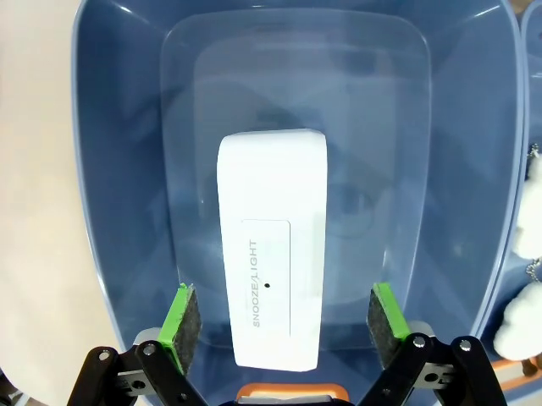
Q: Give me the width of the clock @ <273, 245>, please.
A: 45 mm
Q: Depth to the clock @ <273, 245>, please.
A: 133 mm
